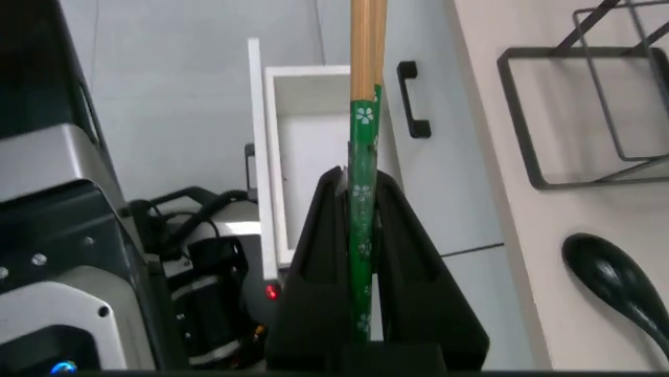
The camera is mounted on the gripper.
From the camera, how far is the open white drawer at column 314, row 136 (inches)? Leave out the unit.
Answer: 27.1
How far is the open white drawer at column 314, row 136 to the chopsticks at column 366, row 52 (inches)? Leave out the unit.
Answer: 23.7
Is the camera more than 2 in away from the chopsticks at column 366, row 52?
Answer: yes
